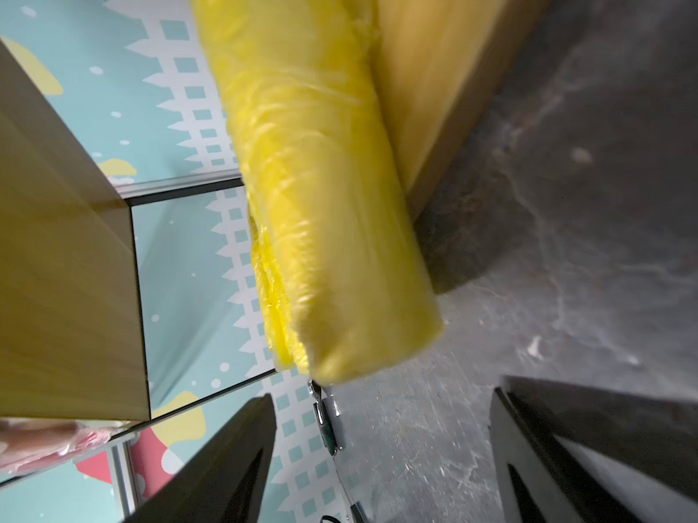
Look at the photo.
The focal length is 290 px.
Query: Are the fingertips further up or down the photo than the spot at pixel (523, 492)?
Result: up
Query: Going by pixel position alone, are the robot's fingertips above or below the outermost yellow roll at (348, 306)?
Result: below
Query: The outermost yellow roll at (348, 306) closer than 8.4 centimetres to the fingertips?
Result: yep
